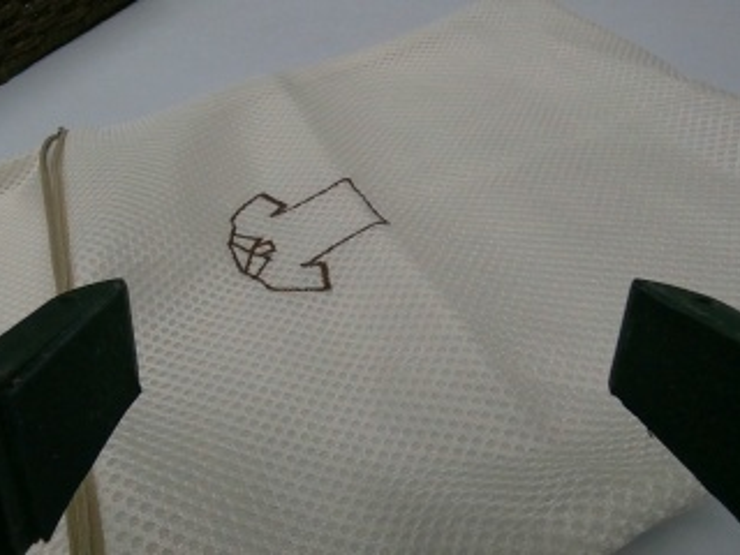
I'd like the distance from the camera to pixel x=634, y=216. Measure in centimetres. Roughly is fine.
I'd estimate 21 cm.
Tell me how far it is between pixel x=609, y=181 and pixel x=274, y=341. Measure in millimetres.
approx 156 mm
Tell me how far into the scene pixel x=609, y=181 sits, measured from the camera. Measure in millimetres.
Roughly 222 mm.
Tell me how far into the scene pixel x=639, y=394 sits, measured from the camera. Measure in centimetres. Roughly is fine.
About 9 cm from the camera.
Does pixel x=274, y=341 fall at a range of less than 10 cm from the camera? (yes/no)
No
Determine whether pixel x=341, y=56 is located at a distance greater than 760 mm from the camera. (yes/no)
No
